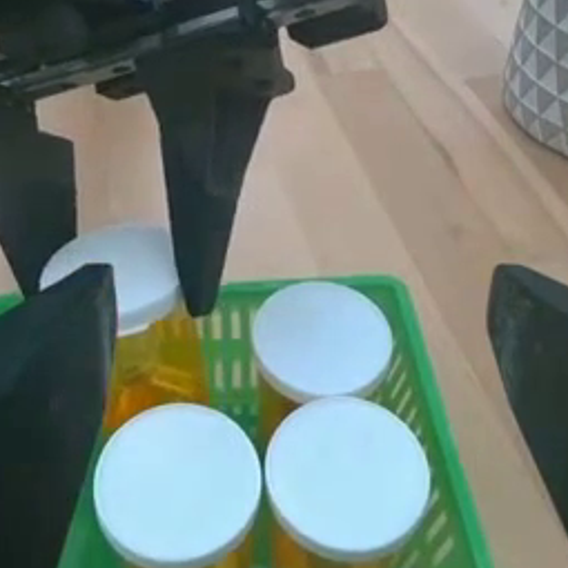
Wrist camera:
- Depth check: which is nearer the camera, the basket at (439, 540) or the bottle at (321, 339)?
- The basket
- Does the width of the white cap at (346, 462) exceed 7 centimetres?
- No
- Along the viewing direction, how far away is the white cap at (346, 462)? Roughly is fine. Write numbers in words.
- Twenty centimetres
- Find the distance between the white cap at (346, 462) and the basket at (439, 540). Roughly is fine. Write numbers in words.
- Three centimetres
